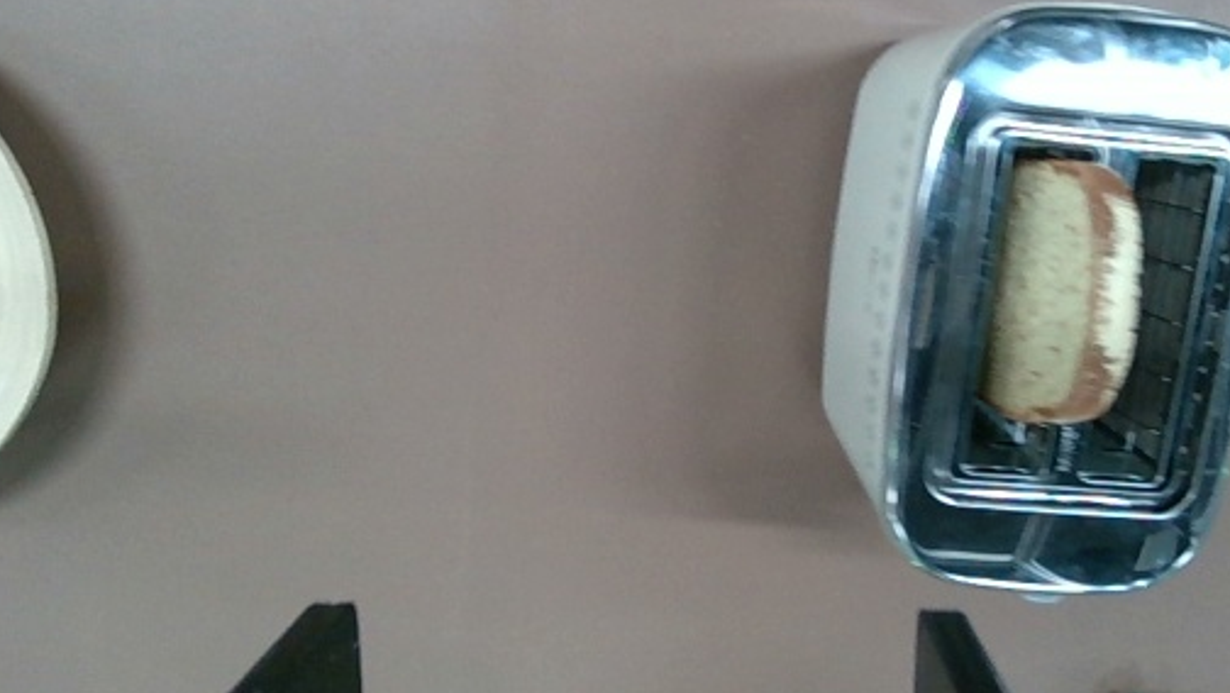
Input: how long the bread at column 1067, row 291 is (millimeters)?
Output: 101 mm
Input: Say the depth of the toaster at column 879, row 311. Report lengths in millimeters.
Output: 416 mm
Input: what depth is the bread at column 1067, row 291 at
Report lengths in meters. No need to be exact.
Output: 0.36 m
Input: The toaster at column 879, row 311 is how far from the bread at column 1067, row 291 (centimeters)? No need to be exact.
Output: 9 cm
